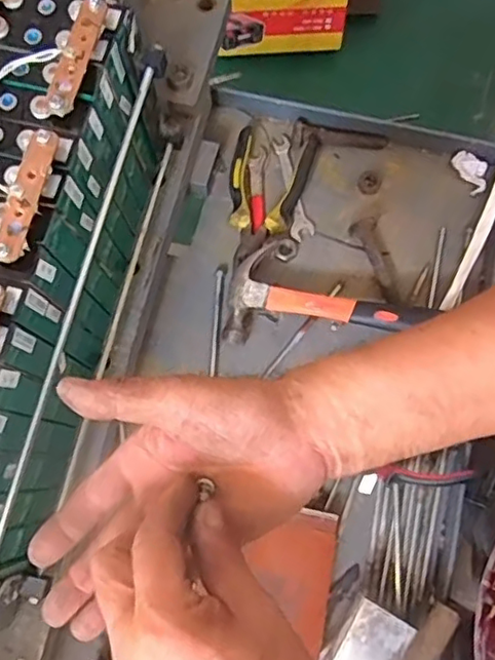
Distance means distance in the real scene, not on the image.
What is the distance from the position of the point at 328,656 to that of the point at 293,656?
40.7 centimetres

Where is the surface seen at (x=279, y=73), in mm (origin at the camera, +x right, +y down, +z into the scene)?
(84, -668, 1615)

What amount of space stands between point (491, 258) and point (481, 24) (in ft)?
3.824

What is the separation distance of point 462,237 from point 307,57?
101.5cm

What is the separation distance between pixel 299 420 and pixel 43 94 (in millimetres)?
335

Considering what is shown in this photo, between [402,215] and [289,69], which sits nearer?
[402,215]

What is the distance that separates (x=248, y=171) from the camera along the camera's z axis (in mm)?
790

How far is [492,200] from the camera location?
0.752 metres

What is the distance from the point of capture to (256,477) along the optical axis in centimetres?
34.3

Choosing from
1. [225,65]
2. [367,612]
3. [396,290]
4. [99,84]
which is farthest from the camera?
[225,65]

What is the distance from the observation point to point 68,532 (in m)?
0.355

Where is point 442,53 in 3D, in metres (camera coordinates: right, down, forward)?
(0.514, -0.731, 1.647)

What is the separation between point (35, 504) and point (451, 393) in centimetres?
41.2

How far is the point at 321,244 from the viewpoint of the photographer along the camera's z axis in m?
0.779

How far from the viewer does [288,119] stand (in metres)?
0.815

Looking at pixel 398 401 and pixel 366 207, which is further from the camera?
pixel 366 207

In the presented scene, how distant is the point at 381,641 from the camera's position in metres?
0.641

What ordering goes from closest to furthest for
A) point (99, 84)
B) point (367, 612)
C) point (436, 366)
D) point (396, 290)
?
point (436, 366) < point (99, 84) < point (367, 612) < point (396, 290)

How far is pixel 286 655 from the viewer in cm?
28.8

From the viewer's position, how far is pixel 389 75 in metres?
1.632

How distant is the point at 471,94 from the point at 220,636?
166.3 centimetres

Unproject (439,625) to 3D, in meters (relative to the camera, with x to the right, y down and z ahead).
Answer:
(0.185, 0.285, 0.621)

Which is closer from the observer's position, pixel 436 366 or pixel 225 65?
pixel 436 366
